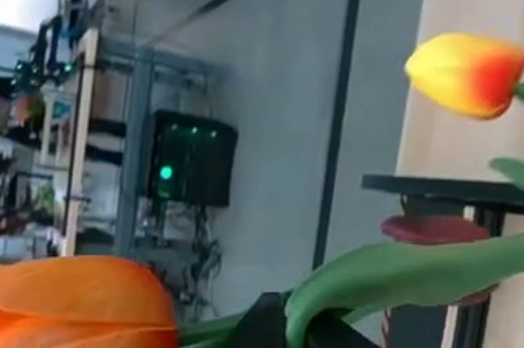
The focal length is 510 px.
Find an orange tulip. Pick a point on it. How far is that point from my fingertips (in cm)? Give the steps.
Where the fingertips would meet: pixel (287, 316), depth ≈ 11.0 cm
Orange tulip: pixel (464, 69), depth ≈ 20.2 cm
Forward = object depth − fingertip depth = 20.2 − 11.0 = 9.2 cm
Right of the fingertips ≈ 8.0 cm
Down from the fingertips ≈ -8.4 cm
Total distance = √(forward² + right² + down²) = √(9.2² + 8.0² + (-8.4)²) = 14.8 cm
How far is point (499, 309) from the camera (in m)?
0.47
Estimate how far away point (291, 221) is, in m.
2.35
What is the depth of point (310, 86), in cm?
229.3
